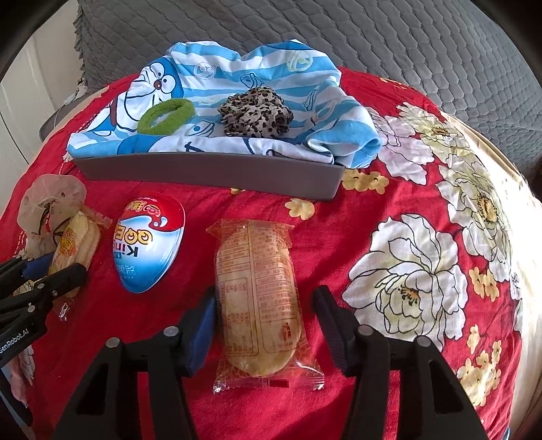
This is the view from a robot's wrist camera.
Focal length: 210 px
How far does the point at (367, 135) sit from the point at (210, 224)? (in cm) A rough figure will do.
12 cm
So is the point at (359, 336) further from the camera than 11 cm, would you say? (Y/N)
N
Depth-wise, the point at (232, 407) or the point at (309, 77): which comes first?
the point at (232, 407)
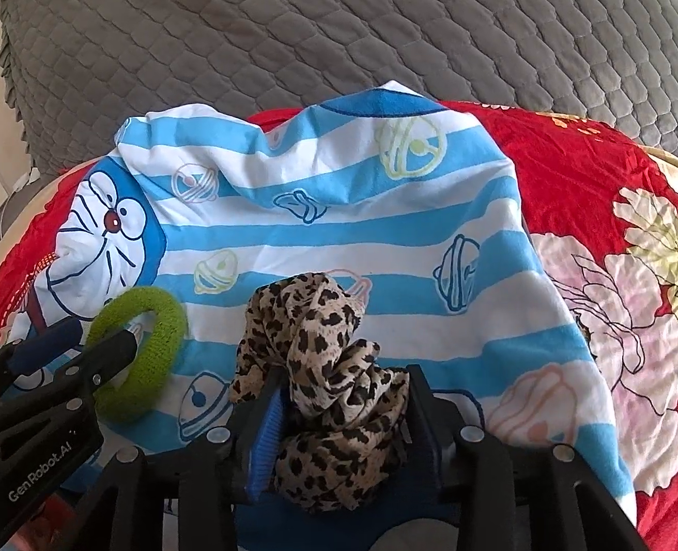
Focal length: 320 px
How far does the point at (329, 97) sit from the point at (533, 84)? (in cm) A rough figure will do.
29 cm
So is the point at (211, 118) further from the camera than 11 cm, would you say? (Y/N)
Y
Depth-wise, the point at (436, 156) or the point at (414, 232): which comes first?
the point at (436, 156)
